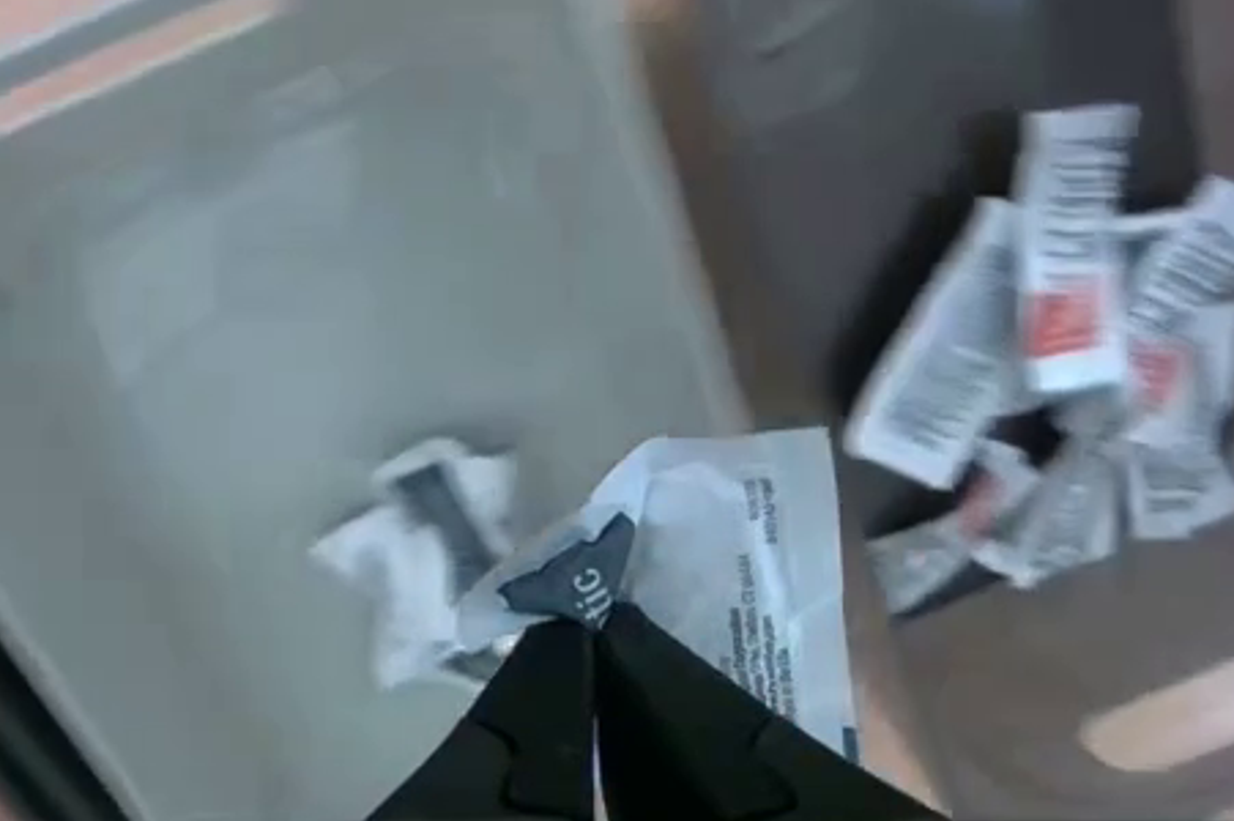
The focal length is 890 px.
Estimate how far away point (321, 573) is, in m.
0.225
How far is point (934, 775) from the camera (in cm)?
27.0
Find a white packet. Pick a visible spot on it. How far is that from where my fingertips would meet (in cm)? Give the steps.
Where the fingertips would meet: pixel (582, 634), depth ~ 11.0 cm
White packet: pixel (1073, 160), depth ~ 18.7 cm
Ahead = object depth - fingertip depth = 18.7 - 11.0 = 7.7 cm
Right of the fingertips ~ 11.2 cm
Down from the fingertips ~ -8.7 cm
Total distance = sqrt(ahead**2 + right**2 + down**2) = sqrt(7.7**2 + 11.2**2 + (-8.7)**2) = 16.1 cm
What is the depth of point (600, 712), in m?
0.088
